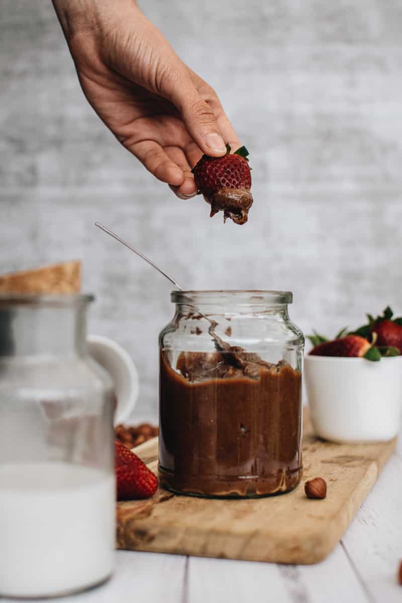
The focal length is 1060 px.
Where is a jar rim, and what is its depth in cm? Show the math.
Location: (233, 296)
Edge pixels: (171, 296), (292, 297)
Apparent span = √((292 - 171)² + (297 - 296)²) = 121 px
Physical span ≈ 7.5 cm
Depth = focal length × physical span / apparent span = 1060 × 7.5 / 121 = 65.7 cm
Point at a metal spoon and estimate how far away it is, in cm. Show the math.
Location: (212, 323)
Edge pixels: (96, 222), (228, 346)
Apparent span = √((228 - 96)² + (346 - 222)²) = 181 px
Physical span ≈ 11.1 cm
Depth = focal length × physical span / apparent span = 1060 × 11.1 / 181 = 65.0 cm
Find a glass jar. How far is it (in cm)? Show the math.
Location: (230, 395)
Edge pixels: (229, 497), (232, 290)
Apparent span = √((232 - 229)² + (497 - 290)²) = 207 px
Physical span ≈ 12.5 cm
Depth = focal length × physical span / apparent span = 1060 × 12.5 / 207 = 64.0 cm
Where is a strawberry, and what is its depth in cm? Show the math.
Location: (226, 183)
Edge pixels: (217, 157), (238, 223)
Apparent span = √((238 - 217)² + (223 - 157)²) = 69 px
Physical span ≈ 4.5 cm
Depth = focal length × physical span / apparent span = 1060 × 4.5 / 69 = 69.1 cm
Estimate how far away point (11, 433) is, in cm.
51.4
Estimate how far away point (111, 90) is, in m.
0.871
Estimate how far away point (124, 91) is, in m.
0.871
